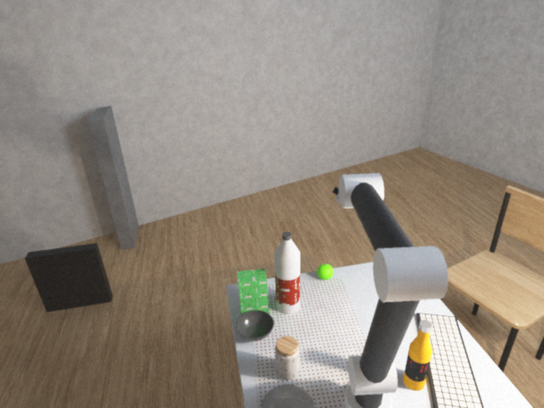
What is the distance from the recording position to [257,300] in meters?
1.345

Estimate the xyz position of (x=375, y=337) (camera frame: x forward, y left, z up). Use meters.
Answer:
(0.843, -0.222, -0.286)

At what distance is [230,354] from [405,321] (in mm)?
1594

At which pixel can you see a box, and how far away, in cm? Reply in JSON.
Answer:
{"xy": [252, 290], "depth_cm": 132.1}

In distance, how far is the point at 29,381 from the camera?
2054 mm

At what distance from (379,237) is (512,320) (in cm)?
130.2

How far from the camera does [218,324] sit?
2363mm

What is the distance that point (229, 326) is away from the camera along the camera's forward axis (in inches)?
92.20

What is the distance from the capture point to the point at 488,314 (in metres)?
2.363

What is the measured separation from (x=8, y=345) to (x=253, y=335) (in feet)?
5.881

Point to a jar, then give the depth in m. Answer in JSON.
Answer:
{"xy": [286, 358], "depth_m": 1.110}

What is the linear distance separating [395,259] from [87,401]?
190.6 centimetres

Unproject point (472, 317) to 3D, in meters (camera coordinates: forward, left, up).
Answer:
(2.343, -1.197, -0.678)

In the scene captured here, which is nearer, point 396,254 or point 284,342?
point 396,254

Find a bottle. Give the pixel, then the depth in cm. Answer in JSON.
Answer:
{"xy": [418, 358], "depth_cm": 105.4}

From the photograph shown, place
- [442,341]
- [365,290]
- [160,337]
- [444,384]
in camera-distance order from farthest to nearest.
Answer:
[160,337] > [365,290] > [442,341] > [444,384]

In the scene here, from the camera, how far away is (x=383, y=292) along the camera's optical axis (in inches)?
27.47

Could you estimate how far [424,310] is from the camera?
1389 mm

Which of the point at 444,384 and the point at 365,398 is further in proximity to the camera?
the point at 444,384

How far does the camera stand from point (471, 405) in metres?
1.052
